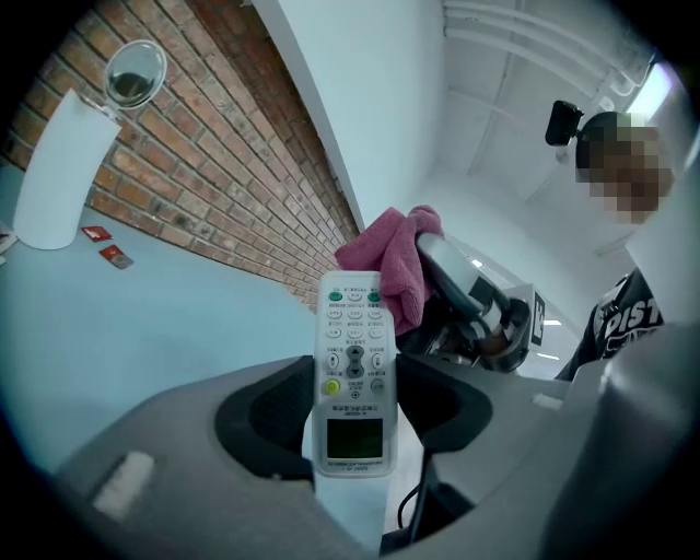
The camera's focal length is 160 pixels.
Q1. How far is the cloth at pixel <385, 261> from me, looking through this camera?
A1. About 10.8 cm

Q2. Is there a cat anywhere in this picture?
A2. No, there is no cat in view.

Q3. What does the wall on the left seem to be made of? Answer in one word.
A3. Brick

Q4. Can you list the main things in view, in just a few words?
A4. Remote, gripper, pink cloth, round mirror, wall, person

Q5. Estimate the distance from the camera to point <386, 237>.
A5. About 12.1 cm

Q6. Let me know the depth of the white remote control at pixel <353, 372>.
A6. About 8.2 cm

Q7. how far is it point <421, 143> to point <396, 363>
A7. About 177.8 cm

